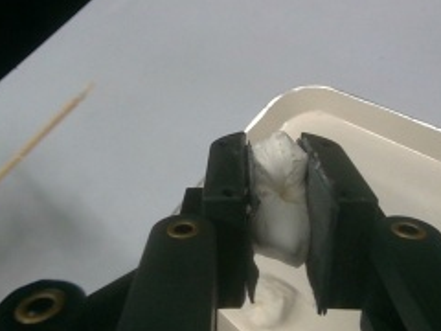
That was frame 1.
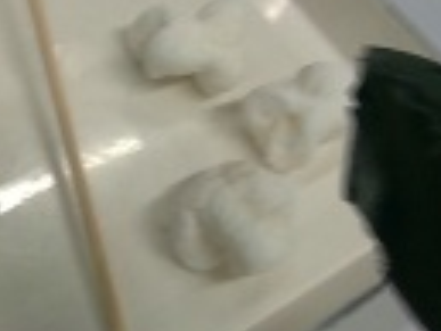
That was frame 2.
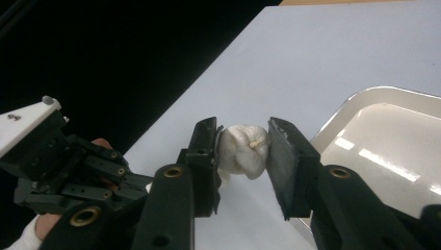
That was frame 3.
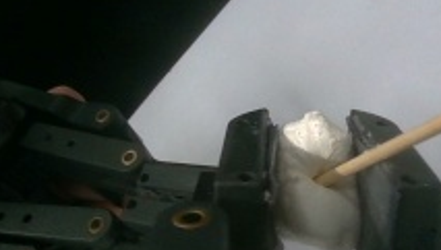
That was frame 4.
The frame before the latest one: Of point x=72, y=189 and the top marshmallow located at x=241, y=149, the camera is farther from point x=72, y=189.
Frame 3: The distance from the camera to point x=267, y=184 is ten inches.
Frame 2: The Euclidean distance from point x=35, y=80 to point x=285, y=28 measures three inches.
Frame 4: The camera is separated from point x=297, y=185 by four inches.
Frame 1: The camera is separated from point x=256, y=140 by ten inches.
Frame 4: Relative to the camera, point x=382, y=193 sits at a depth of three inches.
